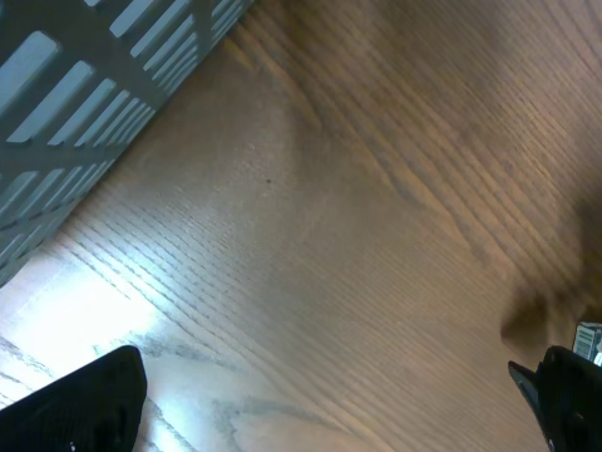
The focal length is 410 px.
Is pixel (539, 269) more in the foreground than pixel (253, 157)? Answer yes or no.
no
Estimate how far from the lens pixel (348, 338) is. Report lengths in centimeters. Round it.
33 centimeters
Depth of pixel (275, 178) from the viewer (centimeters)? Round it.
30 centimeters
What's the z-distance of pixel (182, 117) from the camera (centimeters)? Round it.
29 centimeters
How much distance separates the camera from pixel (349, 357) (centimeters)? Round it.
33 centimeters
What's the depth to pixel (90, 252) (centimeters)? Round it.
29 centimeters
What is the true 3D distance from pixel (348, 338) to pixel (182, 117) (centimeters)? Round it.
21 centimeters
